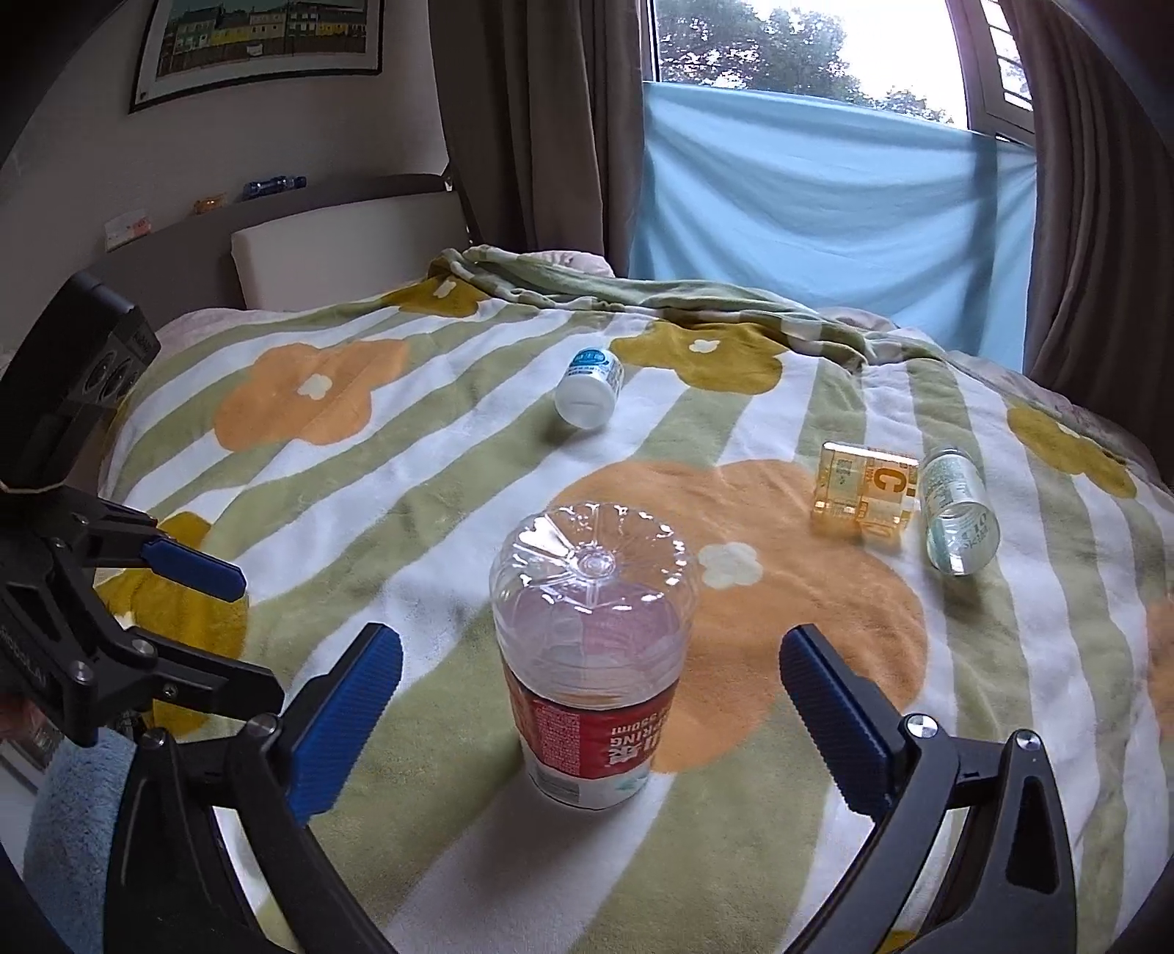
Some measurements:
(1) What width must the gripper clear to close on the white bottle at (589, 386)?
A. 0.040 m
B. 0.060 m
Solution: B
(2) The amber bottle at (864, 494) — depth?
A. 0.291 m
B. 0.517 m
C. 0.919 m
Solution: A
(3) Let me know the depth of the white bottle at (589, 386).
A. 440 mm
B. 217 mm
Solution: A
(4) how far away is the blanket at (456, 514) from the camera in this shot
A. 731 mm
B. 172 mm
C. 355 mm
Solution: C
